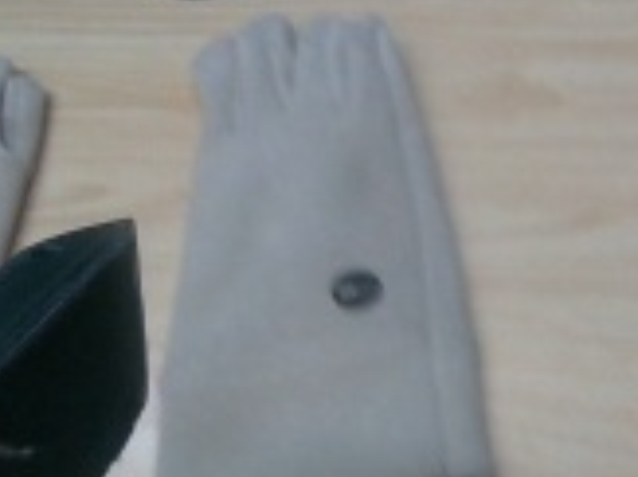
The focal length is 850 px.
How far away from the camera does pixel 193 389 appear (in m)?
0.240

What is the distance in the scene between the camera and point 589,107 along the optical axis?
0.302 meters

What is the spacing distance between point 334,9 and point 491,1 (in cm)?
7.2

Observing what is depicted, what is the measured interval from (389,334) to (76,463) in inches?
6.14

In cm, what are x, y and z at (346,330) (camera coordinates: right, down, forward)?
(0.8, 2.5, 23.6)

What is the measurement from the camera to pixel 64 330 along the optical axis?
80 mm

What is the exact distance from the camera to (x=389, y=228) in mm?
261

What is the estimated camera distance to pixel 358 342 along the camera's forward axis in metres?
0.233

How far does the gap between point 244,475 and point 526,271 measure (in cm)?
10.2

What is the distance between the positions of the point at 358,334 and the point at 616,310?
0.074 m

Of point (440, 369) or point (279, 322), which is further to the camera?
point (279, 322)

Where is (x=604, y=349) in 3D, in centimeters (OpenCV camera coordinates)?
(7.9, 3.1, 22.7)

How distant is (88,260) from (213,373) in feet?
0.518

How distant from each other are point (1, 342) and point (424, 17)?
0.324m

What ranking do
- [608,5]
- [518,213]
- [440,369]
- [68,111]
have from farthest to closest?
[68,111]
[608,5]
[518,213]
[440,369]

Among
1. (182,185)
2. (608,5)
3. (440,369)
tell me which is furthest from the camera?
(608,5)

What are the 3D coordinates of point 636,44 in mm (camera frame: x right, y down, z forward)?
(126, -77, 324)

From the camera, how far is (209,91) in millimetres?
342

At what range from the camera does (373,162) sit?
28.1cm

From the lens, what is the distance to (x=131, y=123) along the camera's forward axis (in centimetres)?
35.7

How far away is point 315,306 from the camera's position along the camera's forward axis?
0.802 feet

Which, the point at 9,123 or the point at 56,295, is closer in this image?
the point at 56,295

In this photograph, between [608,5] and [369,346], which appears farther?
[608,5]
